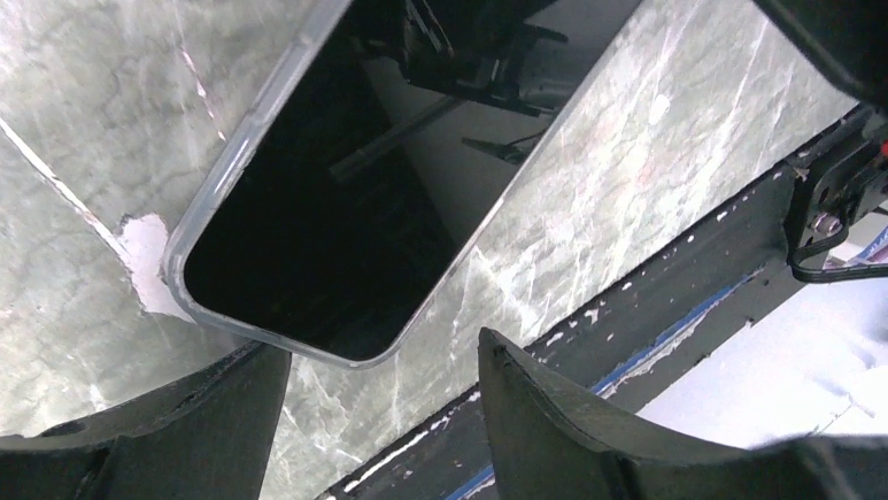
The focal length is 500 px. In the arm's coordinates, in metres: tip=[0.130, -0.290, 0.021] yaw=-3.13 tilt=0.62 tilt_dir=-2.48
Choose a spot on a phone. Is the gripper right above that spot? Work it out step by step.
Phone: pixel (416, 94)
Going straight down, the gripper lands at: (368, 325)
Gap right in the image: about 0.015 m
Gap up in the image: about 0.067 m
Image right, in the arm's axes = (cos(yaw), sin(yaw)) = (cos(-3.13), sin(-3.13)) = (-1.000, -0.012)
Image up, in the arm's axes = (-sin(yaw), cos(yaw)) = (0.012, -1.000)
Move = gap right * image right + gap up * image up = 0.015 * (-1.000, -0.012) + 0.067 * (0.012, -1.000) = (-0.014, -0.067) m
Target = tip + move = (0.130, -0.290) + (-0.014, -0.067) = (0.116, -0.357) m
Distance to move = sqrt((-0.014)^2 + (-0.067)^2) = 0.068 m
Lined up (within 0.02 m)? 0.068 >= 0.02, so no
